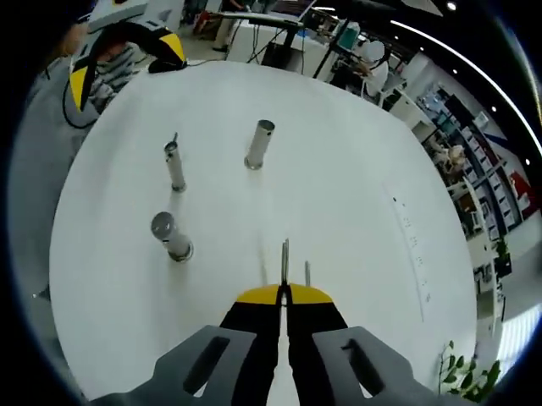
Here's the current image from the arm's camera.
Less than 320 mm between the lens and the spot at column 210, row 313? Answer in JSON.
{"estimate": true}
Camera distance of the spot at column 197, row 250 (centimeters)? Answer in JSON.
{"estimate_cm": 15.8}
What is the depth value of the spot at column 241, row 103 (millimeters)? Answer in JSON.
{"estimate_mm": 290}
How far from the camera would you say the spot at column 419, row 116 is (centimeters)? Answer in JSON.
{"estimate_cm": 221.9}
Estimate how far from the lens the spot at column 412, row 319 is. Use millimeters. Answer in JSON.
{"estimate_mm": 197}
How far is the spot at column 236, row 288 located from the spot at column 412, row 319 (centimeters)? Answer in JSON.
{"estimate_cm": 29.4}
